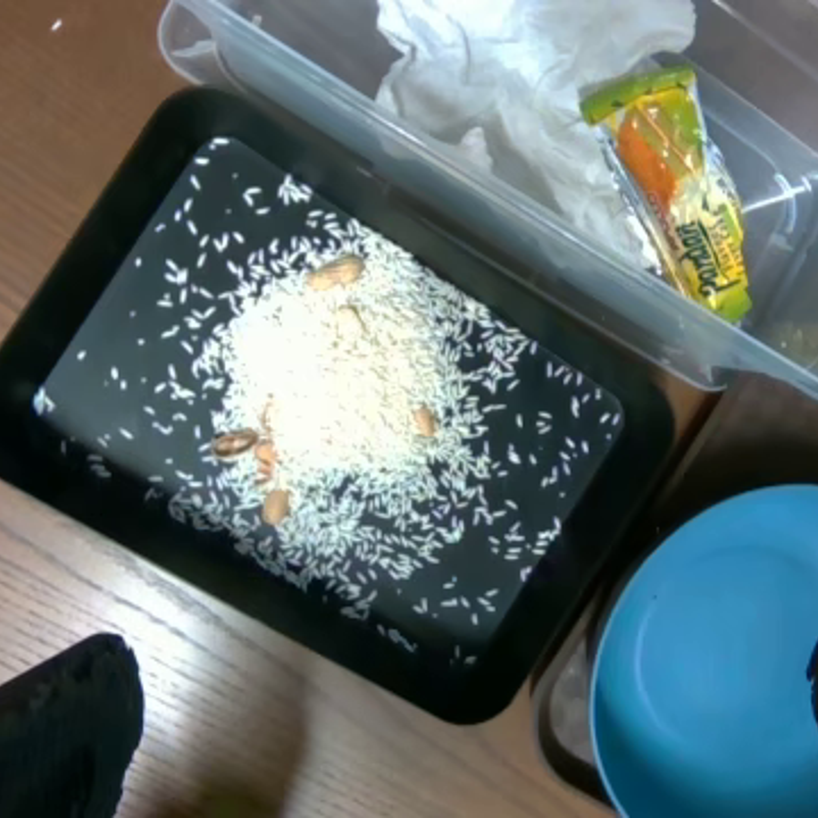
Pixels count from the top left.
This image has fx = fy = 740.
Input: What's the offset between my fingertips and the snack wrapper at pixel (x=644, y=114), per axis of my own frame?
a. right: 7.8 centimeters, up: 4.6 centimeters and forward: 28.3 centimeters
b. left: 7.8 centimeters, down: 4.6 centimeters and forward: 28.3 centimeters
c. left: 7.8 centimeters, up: 4.6 centimeters and forward: 28.3 centimeters
d. right: 7.8 centimeters, down: 4.6 centimeters and forward: 28.3 centimeters
Output: a
Input: What forward distance along the tool axis separates the fingertips from the tray at pixel (x=89, y=430)?
a. 22.9 centimeters
b. 14.3 centimeters
Output: a
Input: is the tray at pixel (x=89, y=430) more right than the gripper fingers
a. Yes
b. No
Output: b
